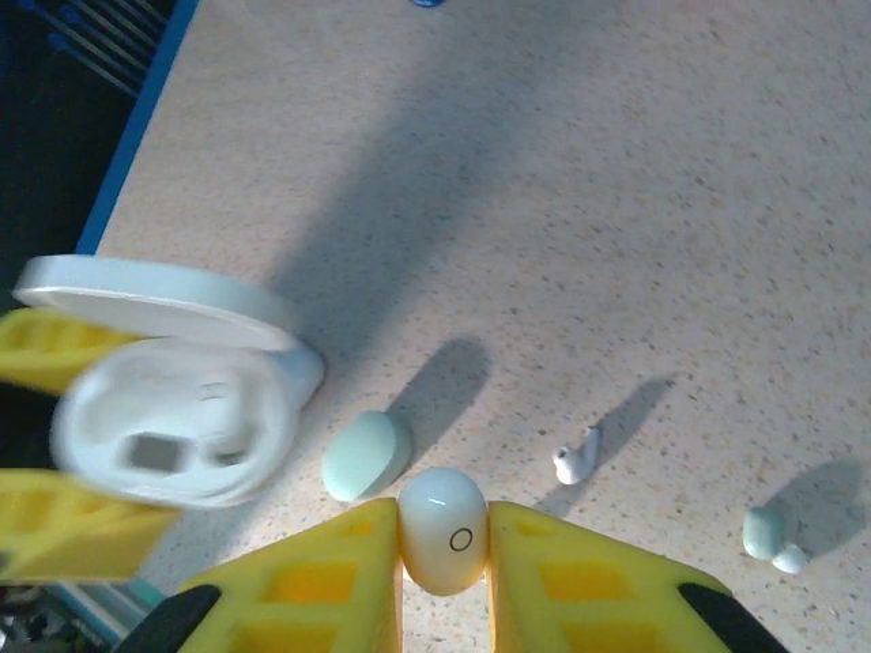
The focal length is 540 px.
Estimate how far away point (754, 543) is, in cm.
22.3
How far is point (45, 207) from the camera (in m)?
0.623
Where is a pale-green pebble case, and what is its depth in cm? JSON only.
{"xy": [368, 456], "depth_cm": 31.3}
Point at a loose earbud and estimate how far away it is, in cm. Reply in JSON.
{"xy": [579, 460], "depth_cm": 26.6}
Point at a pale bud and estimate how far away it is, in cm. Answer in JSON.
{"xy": [769, 533], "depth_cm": 22.2}
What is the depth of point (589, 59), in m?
0.348
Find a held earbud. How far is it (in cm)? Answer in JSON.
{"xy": [442, 542], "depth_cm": 8.2}
